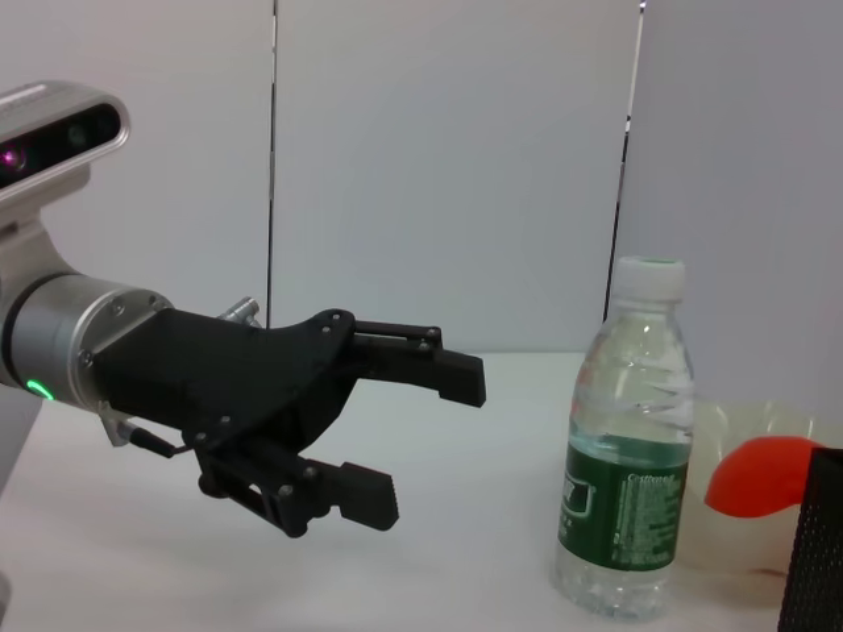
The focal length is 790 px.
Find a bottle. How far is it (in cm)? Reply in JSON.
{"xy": [634, 391], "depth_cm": 37.8}
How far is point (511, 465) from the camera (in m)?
0.588
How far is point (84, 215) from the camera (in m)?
0.788
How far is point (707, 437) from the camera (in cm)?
58.7
